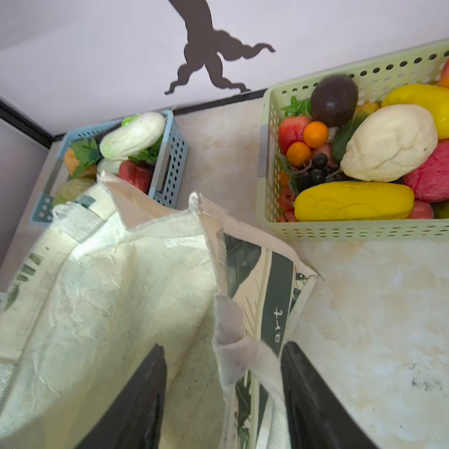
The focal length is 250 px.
If the long yellow fruit at (346, 200) were nudged away from the picture's centre line, which way would it travel, right or left? right
Mirror this picture across its horizontal midline: is the long yellow fruit at (346, 200) now left or right of centre? right
